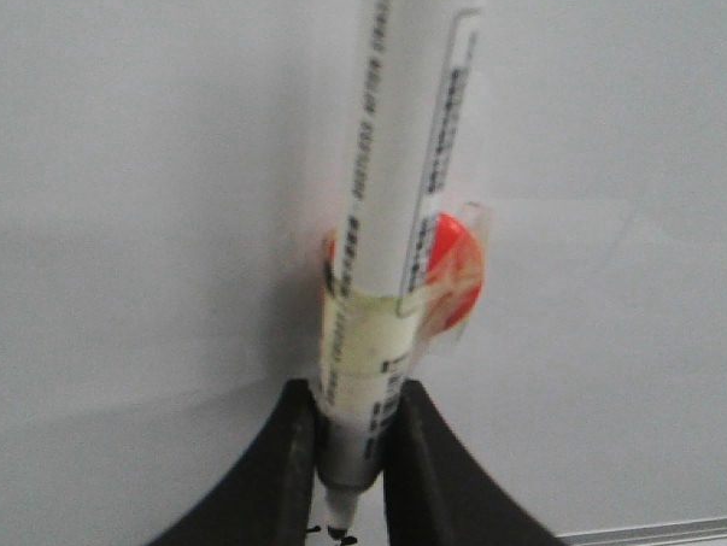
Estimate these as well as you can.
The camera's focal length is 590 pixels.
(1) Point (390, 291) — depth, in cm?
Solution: The depth is 8.8 centimetres.
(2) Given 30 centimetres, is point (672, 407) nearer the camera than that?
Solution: Yep.
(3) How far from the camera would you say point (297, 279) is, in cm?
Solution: The camera is 15.8 centimetres from point (297, 279).
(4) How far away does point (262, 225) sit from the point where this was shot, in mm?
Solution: Roughly 144 millimetres.
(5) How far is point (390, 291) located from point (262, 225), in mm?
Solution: It's about 65 millimetres.
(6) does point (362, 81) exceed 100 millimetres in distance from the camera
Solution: Nope.
